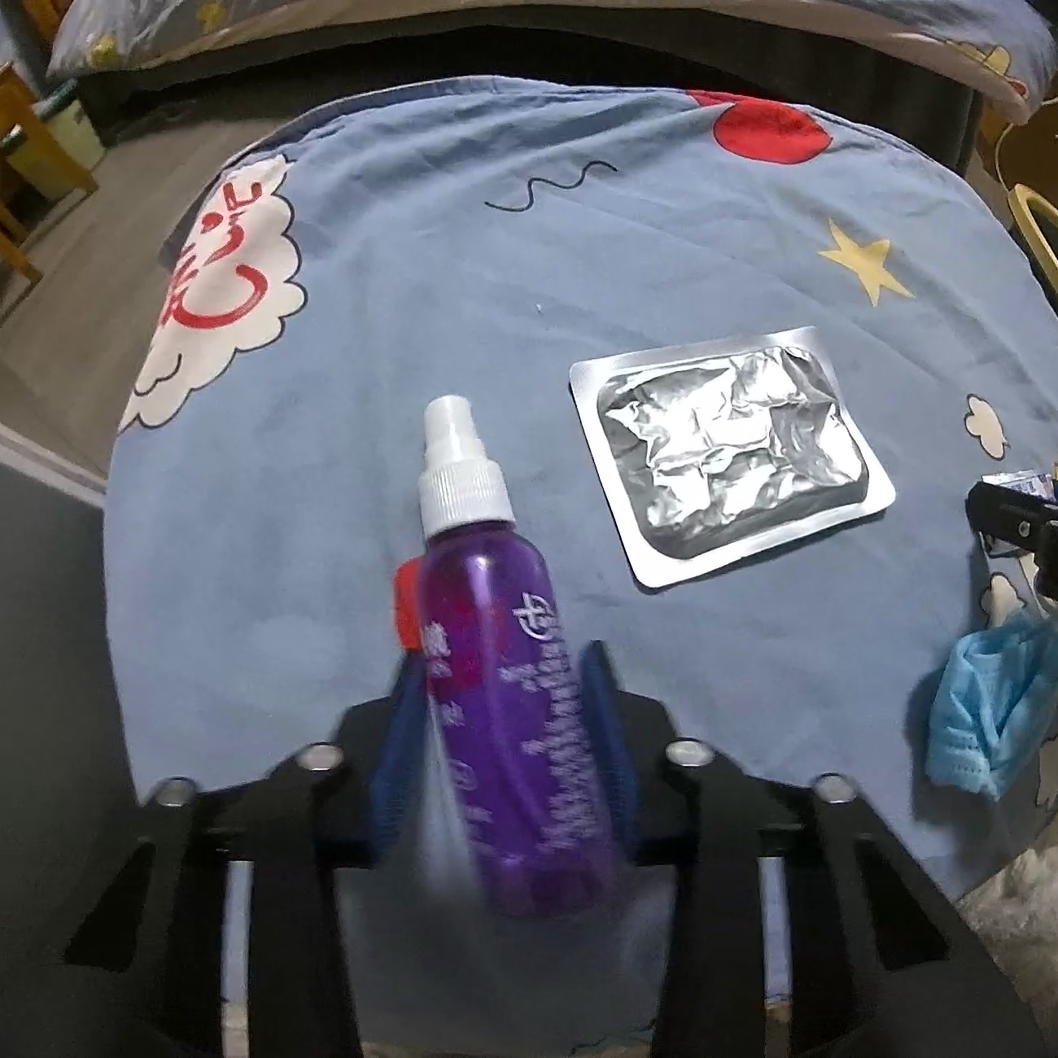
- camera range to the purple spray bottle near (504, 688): 100mm
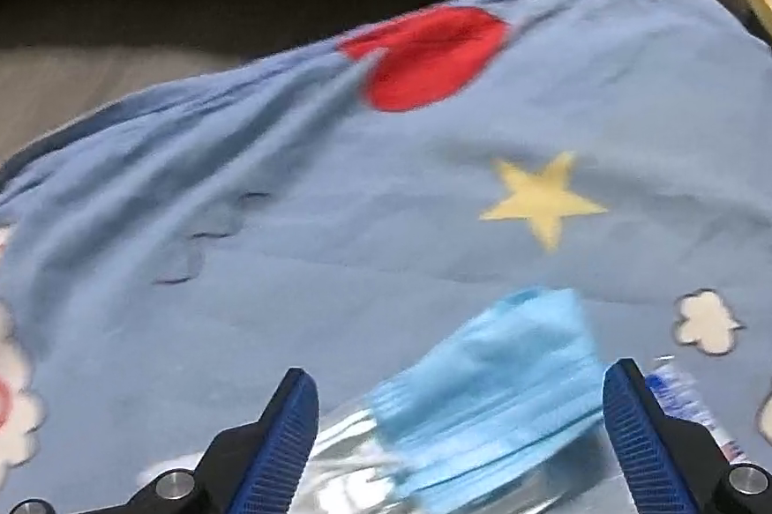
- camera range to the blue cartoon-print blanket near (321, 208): 229mm
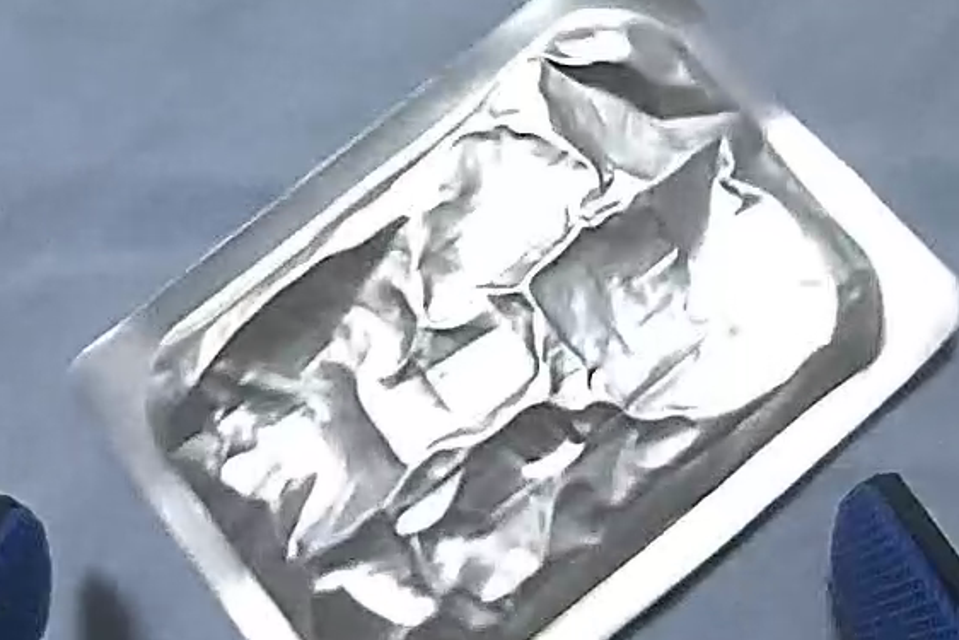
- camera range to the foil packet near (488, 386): 125mm
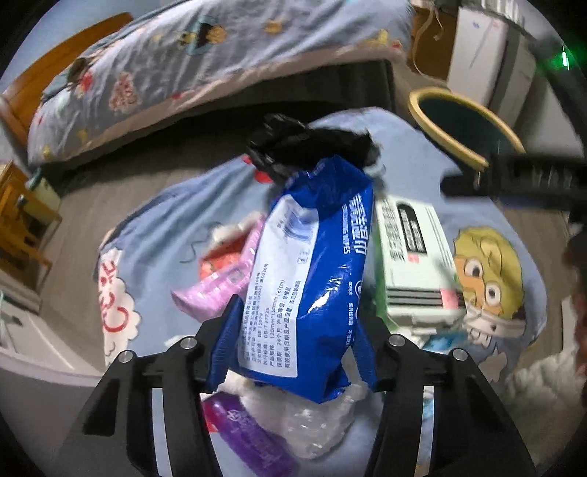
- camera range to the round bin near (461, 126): 357mm
